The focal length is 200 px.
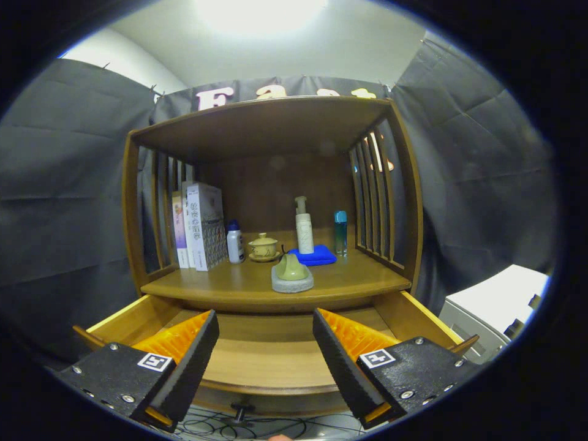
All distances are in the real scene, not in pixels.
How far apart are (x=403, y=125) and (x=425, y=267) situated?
0.986 metres

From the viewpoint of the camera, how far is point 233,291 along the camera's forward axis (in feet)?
1.077

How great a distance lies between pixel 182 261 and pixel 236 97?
1.195 m

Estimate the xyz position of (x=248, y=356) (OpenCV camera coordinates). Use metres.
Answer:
(-0.065, 0.257, 0.253)

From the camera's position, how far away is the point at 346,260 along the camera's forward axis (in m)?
0.493

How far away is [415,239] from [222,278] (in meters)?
0.391

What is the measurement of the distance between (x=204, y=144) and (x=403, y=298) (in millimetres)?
601

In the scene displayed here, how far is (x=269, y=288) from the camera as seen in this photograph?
339mm

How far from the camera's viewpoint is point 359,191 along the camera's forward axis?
0.603m

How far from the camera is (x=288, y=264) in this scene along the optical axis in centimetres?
35.2

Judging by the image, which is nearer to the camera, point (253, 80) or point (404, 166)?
point (404, 166)

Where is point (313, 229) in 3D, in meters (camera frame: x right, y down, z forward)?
(0.064, 0.035, 0.657)

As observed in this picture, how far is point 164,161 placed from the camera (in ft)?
1.456

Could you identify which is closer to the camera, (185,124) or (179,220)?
(185,124)

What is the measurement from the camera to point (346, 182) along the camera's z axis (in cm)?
65.8

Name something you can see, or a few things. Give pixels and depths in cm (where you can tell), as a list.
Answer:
- small white bottle (234, 243): 52.0 cm
- teal bottle (341, 233): 55.1 cm
- lidded teacup (263, 247): 52.2 cm
- small dark knob (241, 410)
- white pump bottle (304, 228): 56.6 cm
- blue cloth (315, 254): 51.2 cm

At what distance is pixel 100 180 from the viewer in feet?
2.123

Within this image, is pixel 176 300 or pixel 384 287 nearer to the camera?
pixel 384 287
